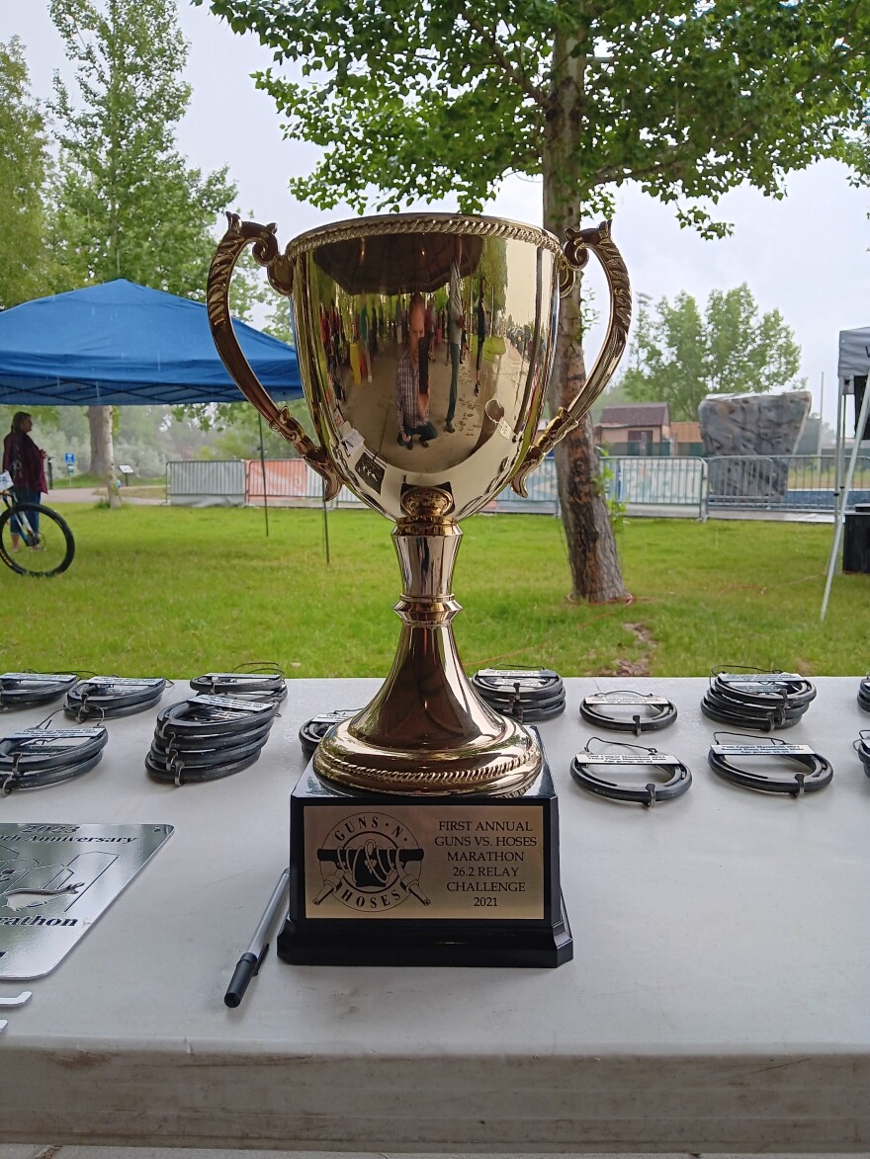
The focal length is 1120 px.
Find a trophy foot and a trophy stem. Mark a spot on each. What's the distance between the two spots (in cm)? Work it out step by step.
Trophy foot: pixel (433, 763), depth ≈ 65.1 cm
Trophy stem: pixel (428, 696), depth ≈ 70.3 cm
Gap in the image plane ≈ 3.4 cm
Depth gap = 70.3 - 65.1 = 5.2 cm
Total distance = √(gap in the image plane² + depth gap²) = √(3.4² + 5.2²) = 6.2 cm
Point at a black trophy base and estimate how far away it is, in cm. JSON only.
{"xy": [423, 879], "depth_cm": 63.1}
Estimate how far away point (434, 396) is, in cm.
67.2
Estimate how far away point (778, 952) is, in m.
0.62
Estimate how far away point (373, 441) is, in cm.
69.3
